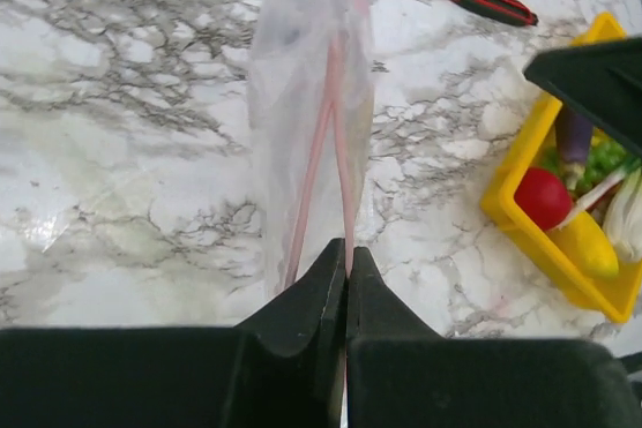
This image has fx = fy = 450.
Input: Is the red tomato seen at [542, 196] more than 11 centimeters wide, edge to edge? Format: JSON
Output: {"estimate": false}
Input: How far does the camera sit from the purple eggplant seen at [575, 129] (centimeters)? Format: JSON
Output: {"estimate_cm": 56.3}
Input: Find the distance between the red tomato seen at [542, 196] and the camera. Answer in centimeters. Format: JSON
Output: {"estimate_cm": 50.4}
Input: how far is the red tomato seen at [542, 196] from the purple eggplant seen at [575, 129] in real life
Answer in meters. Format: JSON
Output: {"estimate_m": 0.122}
